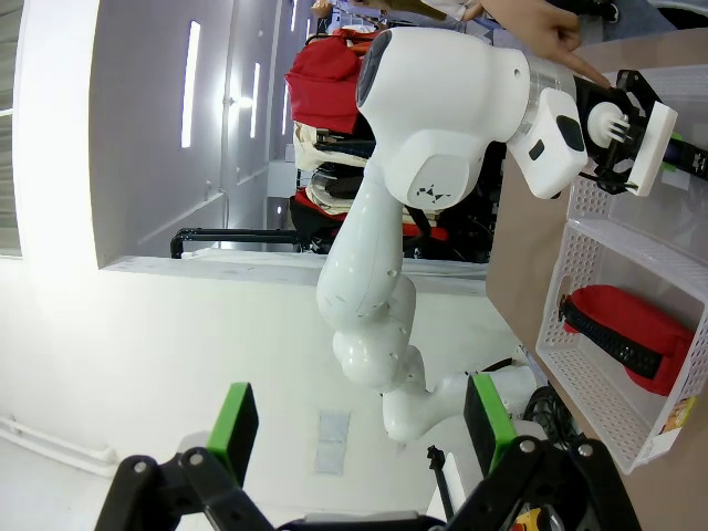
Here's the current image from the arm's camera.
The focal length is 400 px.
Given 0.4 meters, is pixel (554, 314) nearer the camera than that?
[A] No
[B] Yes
[A]
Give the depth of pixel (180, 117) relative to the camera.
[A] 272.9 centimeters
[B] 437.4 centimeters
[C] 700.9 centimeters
[A]
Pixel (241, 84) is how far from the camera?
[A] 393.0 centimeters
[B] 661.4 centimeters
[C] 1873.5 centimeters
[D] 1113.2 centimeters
[A]
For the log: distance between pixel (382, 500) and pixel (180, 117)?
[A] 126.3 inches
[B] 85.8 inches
[A]
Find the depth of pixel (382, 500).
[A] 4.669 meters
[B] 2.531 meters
[B]
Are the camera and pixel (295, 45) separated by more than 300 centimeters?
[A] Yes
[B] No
[A]
